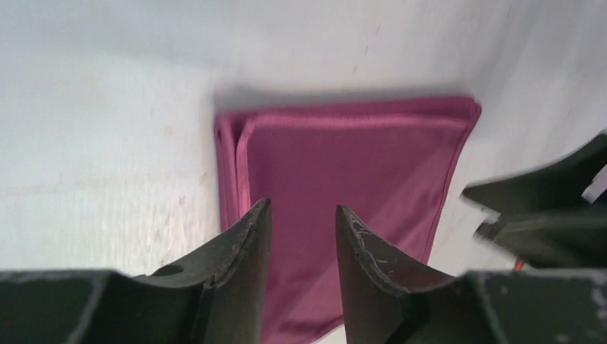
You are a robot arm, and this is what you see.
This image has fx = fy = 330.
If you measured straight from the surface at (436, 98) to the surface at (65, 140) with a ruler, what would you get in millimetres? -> Roughly 267 mm in a straight line.
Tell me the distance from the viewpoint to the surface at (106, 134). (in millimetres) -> That's 170 mm.
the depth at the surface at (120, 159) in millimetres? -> That's 179 mm.
